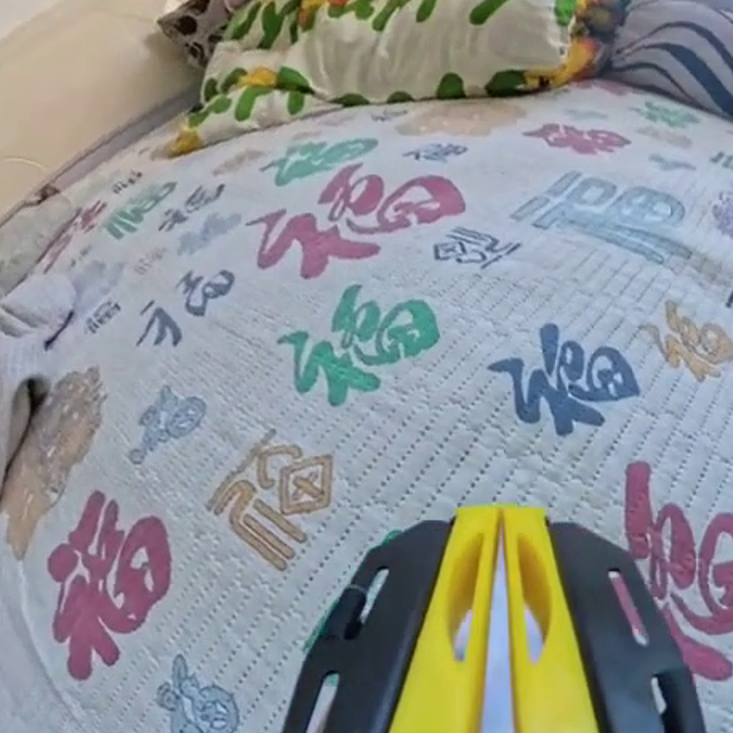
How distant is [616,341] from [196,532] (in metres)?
0.34

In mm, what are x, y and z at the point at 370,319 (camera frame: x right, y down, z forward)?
(3, -40, 389)

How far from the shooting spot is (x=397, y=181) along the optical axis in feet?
1.90

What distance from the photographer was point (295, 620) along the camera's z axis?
0.785 ft

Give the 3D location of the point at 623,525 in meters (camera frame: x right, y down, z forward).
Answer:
(0.149, 0.089, 0.220)

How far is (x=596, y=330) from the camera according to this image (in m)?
0.32

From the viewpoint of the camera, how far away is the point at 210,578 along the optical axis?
278 mm

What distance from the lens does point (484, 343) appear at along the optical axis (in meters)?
0.34

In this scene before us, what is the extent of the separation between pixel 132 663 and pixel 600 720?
1.073 ft

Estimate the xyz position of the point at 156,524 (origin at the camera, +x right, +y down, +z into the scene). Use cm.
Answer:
(-16.9, 10.8, 32.4)

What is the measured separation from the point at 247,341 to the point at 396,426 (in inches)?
7.36

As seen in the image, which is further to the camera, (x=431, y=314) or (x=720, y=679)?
(x=431, y=314)

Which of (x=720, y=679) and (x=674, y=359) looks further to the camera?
(x=674, y=359)

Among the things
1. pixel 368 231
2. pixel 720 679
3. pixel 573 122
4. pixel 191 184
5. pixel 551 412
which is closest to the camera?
pixel 720 679

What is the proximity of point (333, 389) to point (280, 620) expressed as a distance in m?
0.17

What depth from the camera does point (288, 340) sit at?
0.40m

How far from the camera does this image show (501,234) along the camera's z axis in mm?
438

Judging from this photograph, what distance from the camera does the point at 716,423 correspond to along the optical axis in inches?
9.65

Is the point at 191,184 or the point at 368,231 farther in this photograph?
the point at 191,184

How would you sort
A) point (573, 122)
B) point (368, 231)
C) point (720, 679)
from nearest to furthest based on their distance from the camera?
point (720, 679) → point (368, 231) → point (573, 122)

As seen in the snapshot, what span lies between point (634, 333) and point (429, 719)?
1.103 ft

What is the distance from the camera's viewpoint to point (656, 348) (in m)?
0.30

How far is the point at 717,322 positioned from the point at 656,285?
0.209ft
